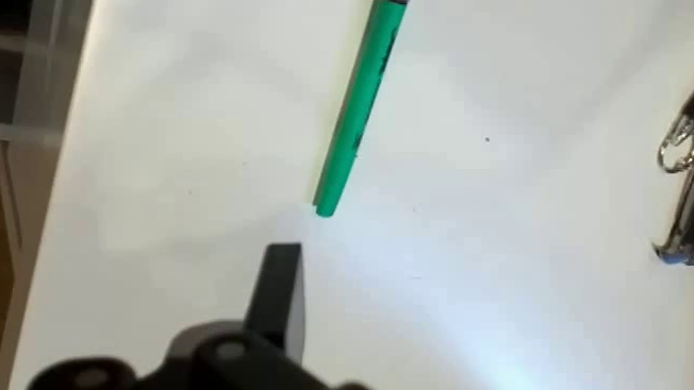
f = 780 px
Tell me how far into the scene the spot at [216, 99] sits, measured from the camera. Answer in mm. About 302 mm
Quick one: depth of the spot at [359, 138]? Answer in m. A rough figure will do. About 0.33 m
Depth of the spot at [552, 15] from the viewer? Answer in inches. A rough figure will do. About 14 in
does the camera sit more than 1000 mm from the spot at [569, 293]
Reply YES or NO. NO
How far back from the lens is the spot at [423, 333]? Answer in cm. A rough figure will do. About 42 cm
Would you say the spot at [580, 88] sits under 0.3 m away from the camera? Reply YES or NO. NO
